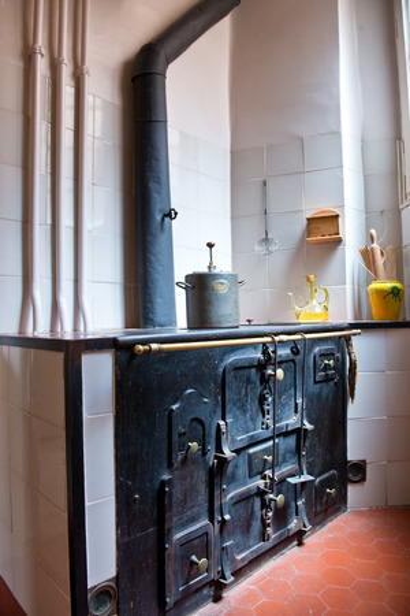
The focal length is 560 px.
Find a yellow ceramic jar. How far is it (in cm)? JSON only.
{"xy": [386, 299], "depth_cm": 284.2}
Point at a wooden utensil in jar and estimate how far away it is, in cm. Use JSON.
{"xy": [376, 256], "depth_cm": 290.5}
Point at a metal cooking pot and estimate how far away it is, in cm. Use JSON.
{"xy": [212, 297], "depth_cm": 224.7}
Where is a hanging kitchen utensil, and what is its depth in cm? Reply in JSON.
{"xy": [267, 238], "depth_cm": 312.2}
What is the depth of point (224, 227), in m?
3.177
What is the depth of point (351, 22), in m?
3.147
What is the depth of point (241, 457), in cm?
214.3
